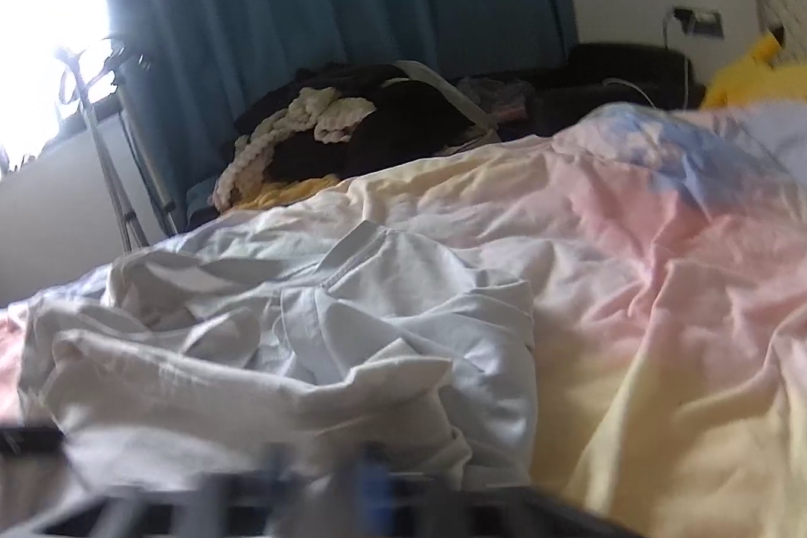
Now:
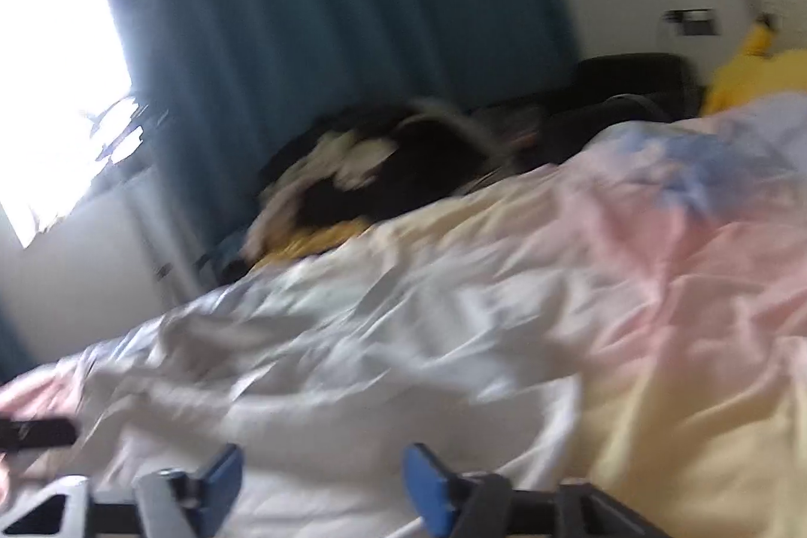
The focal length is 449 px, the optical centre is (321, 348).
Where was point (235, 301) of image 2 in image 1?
[198, 245]
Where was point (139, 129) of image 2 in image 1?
[112, 74]
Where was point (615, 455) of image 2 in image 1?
[609, 437]
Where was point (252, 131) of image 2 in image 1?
[231, 80]
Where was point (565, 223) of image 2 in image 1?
[553, 193]
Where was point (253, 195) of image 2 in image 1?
[226, 145]
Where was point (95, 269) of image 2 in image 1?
[60, 212]
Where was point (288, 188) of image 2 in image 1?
[263, 138]
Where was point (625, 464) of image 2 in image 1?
[618, 448]
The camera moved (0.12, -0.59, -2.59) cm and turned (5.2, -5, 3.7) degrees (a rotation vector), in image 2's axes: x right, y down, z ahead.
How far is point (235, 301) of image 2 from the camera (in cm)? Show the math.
In image 1: (198, 245)
Lens distortion: small
Corrected for the turn = (198, 245) rotated by (-5.2, 5, -3.7) degrees = (236, 295)
Disparity in y = 295 - 301 = -6 px, too small to triangulate
Depth by eye ~ 49.1 cm
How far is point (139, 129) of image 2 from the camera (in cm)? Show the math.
In image 1: (112, 74)
Lens distortion: too large to triangulate
Depth by eye ~ 108.6 cm
